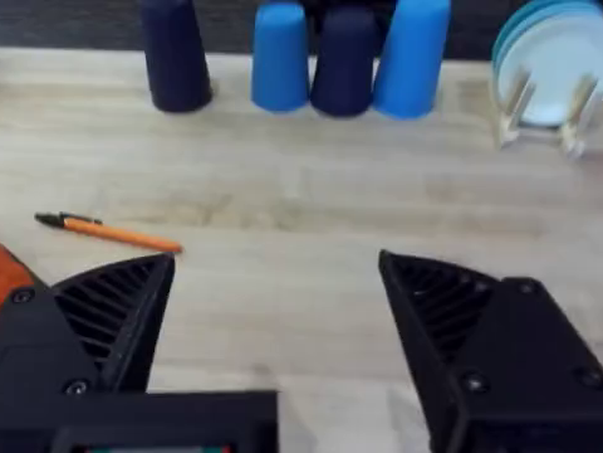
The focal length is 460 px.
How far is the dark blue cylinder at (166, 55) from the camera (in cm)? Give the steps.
Real span ≈ 6.3 cm
Opposite edges: (146, 58), (202, 50)
Apparent span = √((202 - 146)² + (58 - 50)²) = 57 px
Depth = focal length × real span / apparent span = 460 × 6.3 / 57 = 50.8 cm
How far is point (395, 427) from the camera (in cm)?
31.7
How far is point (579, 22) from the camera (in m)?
0.45
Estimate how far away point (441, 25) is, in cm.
47.3
